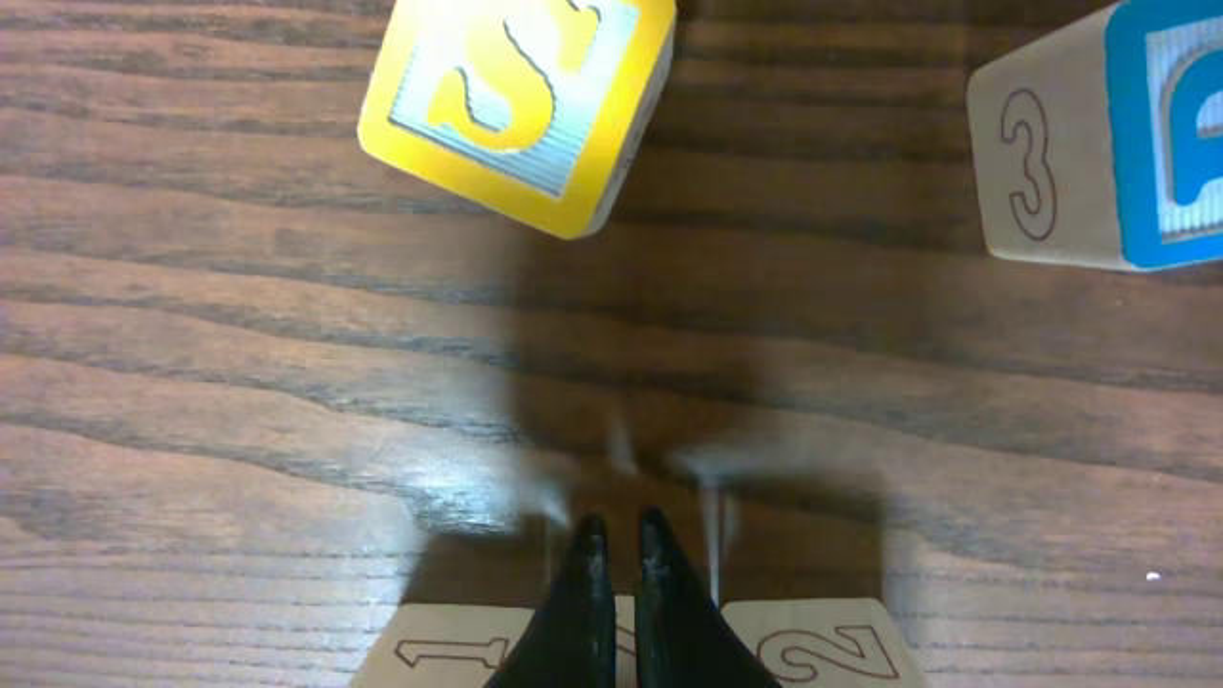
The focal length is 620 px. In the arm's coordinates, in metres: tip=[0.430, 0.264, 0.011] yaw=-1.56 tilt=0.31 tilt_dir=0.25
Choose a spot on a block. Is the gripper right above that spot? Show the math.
Block: pixel (1097, 104)
Going straight down, the gripper lands at: (612, 522)
Gap right in the picture: about 0.056 m
Gap up in the picture: about 0.064 m
Picture right, in the arm's axes = (cos(yaw), sin(yaw)) = (cos(-1.56), sin(-1.56)) = (0.011, -1.000)
Picture up, in the arm's axes = (-sin(yaw), cos(yaw)) = (1.000, 0.011)
Move = gap right * picture right + gap up * picture up = 0.056 * (0.011, -1.000) + 0.064 * (1.000, 0.011) = (0.065, -0.055) m
Target = tip + move = (0.430, 0.264) + (0.065, -0.055) = (0.495, 0.209) m
Distance to move = sqrt(0.065^2 + (-0.055)^2) = 0.085 m
Lined up (within 0.02 m)? 0.085 >= 0.02, so no
